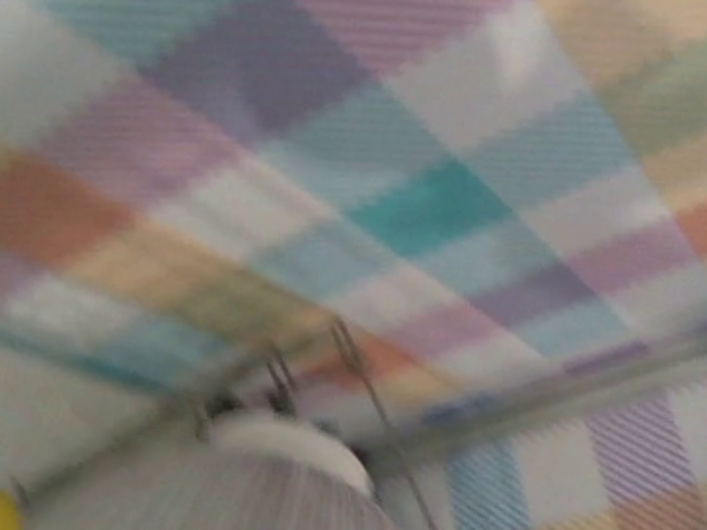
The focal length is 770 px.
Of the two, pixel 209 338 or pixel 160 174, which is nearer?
pixel 160 174

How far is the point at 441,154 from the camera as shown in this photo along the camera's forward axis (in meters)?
0.460

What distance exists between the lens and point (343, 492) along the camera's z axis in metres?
0.193

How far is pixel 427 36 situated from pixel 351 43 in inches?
1.50

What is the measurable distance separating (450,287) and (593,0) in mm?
286

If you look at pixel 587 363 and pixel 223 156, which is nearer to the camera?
pixel 223 156

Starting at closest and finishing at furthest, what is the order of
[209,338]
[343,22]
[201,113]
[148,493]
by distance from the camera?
[148,493], [343,22], [201,113], [209,338]

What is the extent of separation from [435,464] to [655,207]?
465 mm

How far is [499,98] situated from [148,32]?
7.48 inches

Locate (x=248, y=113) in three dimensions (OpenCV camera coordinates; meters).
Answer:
(-0.056, -0.081, 0.411)

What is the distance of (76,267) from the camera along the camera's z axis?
0.517m

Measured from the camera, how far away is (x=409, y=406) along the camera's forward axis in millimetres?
834

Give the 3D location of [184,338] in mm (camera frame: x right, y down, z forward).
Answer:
(-136, 59, 623)

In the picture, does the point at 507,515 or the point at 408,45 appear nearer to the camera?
the point at 408,45

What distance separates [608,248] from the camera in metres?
0.585

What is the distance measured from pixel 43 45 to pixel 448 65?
0.198m

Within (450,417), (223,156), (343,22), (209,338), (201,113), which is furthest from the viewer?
(450,417)

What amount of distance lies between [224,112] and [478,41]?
0.451 feet

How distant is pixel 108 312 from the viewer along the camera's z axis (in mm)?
572

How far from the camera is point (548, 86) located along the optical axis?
0.419 meters

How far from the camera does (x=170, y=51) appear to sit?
366 millimetres

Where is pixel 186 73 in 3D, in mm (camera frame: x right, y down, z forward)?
(-83, -96, 380)

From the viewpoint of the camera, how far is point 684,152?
0.487 metres
